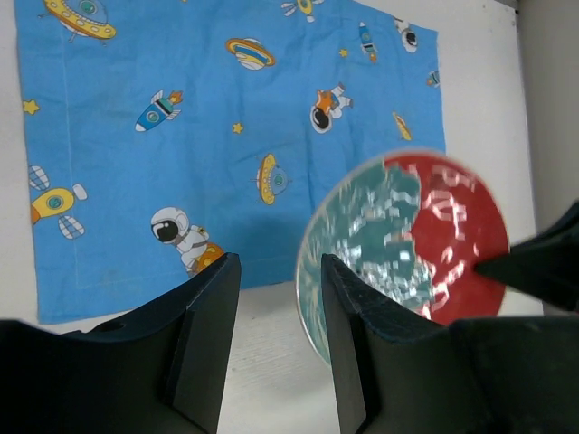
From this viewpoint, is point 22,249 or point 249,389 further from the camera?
point 249,389

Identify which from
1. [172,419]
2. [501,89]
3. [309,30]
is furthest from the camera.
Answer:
[501,89]

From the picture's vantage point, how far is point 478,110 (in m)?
0.627

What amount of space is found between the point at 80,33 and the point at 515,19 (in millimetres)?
792

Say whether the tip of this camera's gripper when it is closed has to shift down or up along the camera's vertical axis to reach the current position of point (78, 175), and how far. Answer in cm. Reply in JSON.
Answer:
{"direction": "up", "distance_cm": 5.6}

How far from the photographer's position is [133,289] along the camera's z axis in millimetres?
325

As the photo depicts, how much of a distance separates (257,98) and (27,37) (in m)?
0.209

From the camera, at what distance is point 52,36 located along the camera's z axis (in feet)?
0.979

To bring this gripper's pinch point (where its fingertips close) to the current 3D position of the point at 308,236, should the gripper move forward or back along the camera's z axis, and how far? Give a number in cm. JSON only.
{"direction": "forward", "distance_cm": 12.7}

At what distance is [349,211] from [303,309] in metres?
0.087

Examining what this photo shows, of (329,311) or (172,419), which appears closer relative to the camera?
(172,419)

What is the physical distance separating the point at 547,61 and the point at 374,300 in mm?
876

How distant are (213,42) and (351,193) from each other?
0.230 meters

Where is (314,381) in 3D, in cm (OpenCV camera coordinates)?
(2.7, 19.2, 42.5)

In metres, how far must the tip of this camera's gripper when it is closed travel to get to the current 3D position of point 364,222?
0.159

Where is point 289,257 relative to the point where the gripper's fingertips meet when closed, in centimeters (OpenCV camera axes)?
(0.2, 2.5, 26.2)

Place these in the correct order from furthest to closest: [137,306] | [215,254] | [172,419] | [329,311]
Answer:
[215,254] > [137,306] > [329,311] > [172,419]

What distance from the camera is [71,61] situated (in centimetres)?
30.5

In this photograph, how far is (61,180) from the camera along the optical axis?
29.8cm

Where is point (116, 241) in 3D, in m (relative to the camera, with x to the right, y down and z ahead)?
(-0.159, 0.018, 0.319)

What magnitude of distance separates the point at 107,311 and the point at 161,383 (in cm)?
29.1

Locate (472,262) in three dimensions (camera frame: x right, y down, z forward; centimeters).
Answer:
(17.4, 3.9, 33.9)

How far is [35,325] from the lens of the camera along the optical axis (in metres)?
0.286

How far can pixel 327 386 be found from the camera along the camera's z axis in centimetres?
43.4

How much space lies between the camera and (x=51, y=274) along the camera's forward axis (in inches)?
11.51

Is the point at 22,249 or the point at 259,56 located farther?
the point at 259,56

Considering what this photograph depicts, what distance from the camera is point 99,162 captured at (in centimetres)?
31.4
